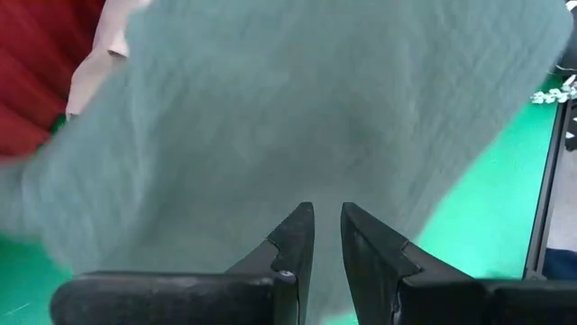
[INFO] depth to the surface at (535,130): 382 millimetres.
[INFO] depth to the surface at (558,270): 328 millimetres.
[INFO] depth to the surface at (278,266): 60 millimetres.
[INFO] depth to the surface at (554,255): 334 millimetres.
